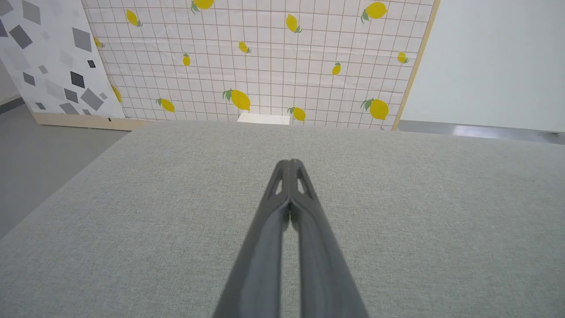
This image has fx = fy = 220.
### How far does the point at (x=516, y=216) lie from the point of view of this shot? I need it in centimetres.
Roughly 24.9 cm.

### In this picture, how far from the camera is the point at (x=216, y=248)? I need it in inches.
Roughly 8.7 in.

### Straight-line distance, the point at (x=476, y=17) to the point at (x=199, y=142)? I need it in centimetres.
Roughly 118.6 cm.

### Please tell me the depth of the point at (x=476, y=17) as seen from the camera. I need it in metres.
Roughly 0.848 m.

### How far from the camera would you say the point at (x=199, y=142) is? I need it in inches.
Roughly 15.4 in.

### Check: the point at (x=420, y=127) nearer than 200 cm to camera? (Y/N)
Y.

